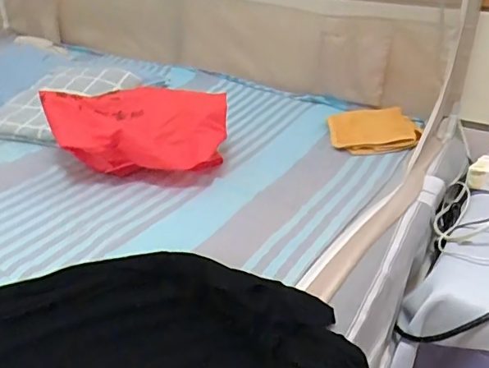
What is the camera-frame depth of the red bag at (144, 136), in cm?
93.8
